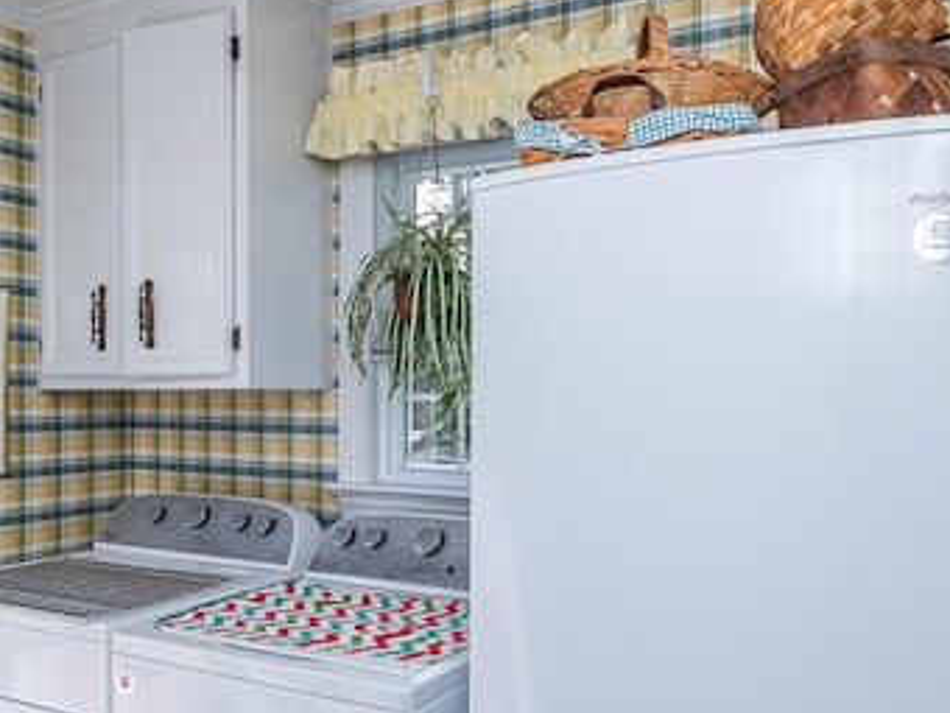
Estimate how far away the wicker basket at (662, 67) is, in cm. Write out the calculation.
Edge pixels: (526, 105), (769, 84)
True size ~ 36.8 cm
Size in pixels = sqrt((769 - 526)**2 + (105 - 84)**2) = 244 px
Focal length ~ 900 px
Depth = focal length * true size / size in pixels = 900 * 36.8 / 244 = 135.7 cm
